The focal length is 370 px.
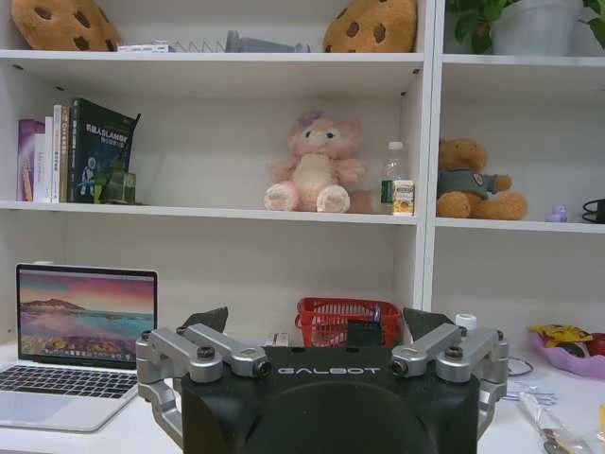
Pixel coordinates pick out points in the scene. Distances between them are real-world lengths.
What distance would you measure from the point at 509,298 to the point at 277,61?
86.3cm

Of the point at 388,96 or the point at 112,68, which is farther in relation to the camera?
the point at 388,96

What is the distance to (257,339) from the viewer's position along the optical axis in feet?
3.300

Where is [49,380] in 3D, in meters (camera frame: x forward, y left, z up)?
(0.683, 0.464, -0.282)

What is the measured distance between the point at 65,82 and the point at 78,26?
0.160 metres

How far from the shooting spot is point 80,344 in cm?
75.0

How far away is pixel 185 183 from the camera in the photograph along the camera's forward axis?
1060mm

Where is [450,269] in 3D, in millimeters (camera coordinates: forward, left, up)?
(1017, -419, -108)

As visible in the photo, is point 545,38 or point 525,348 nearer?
point 545,38

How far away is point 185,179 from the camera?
106.0 cm

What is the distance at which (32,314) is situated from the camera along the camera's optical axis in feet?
2.445

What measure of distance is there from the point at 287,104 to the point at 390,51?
0.311 metres

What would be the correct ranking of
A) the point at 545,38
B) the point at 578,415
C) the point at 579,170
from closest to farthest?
the point at 578,415 < the point at 545,38 < the point at 579,170

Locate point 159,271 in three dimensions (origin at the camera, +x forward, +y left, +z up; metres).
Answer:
(1.068, 0.403, -0.122)

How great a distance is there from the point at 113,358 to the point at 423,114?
0.818 meters

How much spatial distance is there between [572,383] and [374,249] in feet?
1.733

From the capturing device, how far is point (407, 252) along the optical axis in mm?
857

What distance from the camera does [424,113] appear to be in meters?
0.783

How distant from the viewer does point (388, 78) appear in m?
0.873

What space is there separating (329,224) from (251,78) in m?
0.427

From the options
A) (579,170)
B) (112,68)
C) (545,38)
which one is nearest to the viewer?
(545,38)

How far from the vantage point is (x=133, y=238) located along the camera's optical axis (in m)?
1.072

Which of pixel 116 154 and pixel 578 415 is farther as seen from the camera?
pixel 116 154
